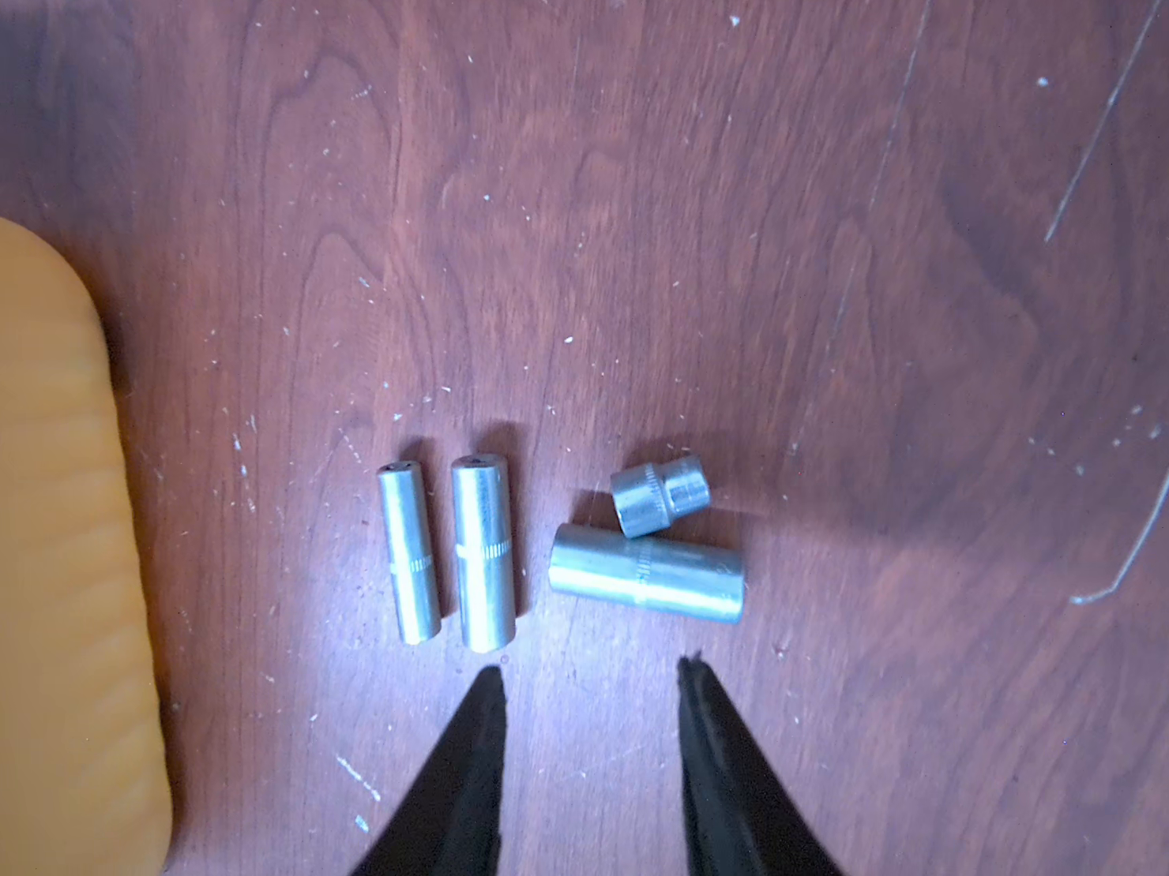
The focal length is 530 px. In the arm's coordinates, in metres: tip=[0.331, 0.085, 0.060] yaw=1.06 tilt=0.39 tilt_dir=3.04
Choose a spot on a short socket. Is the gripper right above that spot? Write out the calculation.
Short socket: at (659, 494)
Going straight down, the gripper lands at: (631, 606)
Error right in the picture ≈ 0.007 m
Error up in the picture ≈ 0.026 m
Picture right, in the arm's axes = (cos(yaw), sin(yaw)) = (cos(1.06), sin(1.06)) = (0.489, 0.872)
Picture up, in the arm's axes = (-sin(yaw), cos(yaw)) = (-0.872, 0.489)
Move = error right · picture right + error up · picture up = 0.007 · (0.489, 0.872) + 0.026 · (-0.872, 0.489) = (-0.019, 0.019) m
Goal = tip + move = (0.331, 0.085) + (-0.019, 0.019) = (0.312, 0.104) m
Length of the move = √((-0.019)² + 0.019²) = 0.027 m
Lined up (within 0.02 m)? 0.027 ≥ 0.02, so no
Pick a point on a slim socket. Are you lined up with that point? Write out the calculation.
Slim socket: at (400, 477)
Going straight down, the gripper lands at: (631, 606)
Error right in the picture ≈ -0.063 m
Error up in the picture ≈ 0.026 m
Picture right, in the arm's axes = (cos(yaw), sin(yaw)) = (cos(1.06), sin(1.06)) = (0.489, 0.872)
Picture up, in the arm's axes = (-sin(yaw), cos(yaw)) = (-0.872, 0.489)
Move = error right · picture right + error up · picture up = -0.063 · (0.489, 0.872) + 0.026 · (-0.872, 0.489) = (-0.053, -0.042) m
Goal = tip + move = (0.331, 0.085) + (-0.053, -0.042) = (0.278, 0.043) m
Length of the move = √((-0.053)² + (-0.042)²) = 0.068 m
Lined up (within 0.02 m)? 0.068 ≥ 0.02, so no
